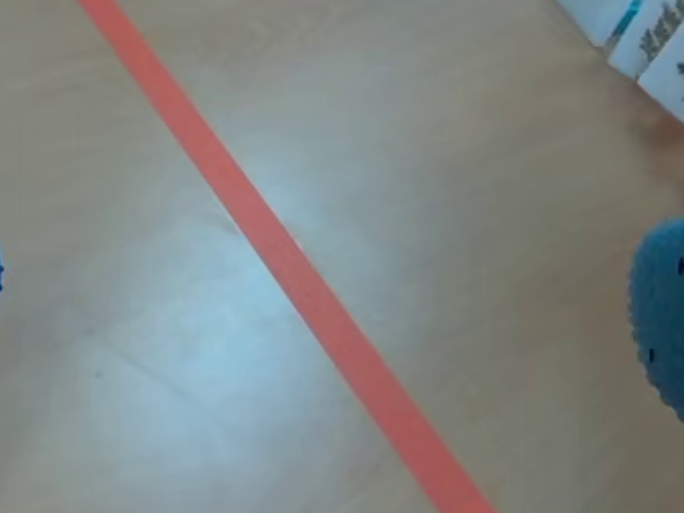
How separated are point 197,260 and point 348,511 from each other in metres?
0.128

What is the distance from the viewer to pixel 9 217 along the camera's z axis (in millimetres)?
355

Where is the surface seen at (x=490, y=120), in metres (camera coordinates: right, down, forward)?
(0.080, -0.075, 0.447)

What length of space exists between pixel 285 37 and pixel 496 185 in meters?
0.148

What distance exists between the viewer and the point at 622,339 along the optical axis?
38.1 cm

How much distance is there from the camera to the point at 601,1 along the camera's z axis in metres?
0.495

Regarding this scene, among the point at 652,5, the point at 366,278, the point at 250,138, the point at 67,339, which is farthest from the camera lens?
the point at 652,5

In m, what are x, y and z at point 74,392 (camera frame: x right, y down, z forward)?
(-0.109, 0.055, 0.316)

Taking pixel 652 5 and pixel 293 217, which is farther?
pixel 652 5

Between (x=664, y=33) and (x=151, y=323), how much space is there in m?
0.328

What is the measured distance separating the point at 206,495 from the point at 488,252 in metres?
0.178

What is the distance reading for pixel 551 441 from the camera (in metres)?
0.346

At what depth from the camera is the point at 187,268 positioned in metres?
0.358

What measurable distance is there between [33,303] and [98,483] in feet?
0.280

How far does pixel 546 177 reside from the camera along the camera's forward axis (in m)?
0.431

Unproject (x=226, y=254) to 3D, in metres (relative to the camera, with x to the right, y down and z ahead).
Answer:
(-0.054, -0.001, 0.366)

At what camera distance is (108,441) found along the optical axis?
0.308 metres

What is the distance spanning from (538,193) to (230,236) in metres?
0.163

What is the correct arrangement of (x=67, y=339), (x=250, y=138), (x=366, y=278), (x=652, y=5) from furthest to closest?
(x=652, y=5)
(x=250, y=138)
(x=366, y=278)
(x=67, y=339)

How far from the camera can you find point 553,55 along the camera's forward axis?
1.605 feet

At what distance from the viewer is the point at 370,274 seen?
0.375 metres

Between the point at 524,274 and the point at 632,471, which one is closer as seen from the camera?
the point at 632,471

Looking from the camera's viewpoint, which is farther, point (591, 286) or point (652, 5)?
point (652, 5)
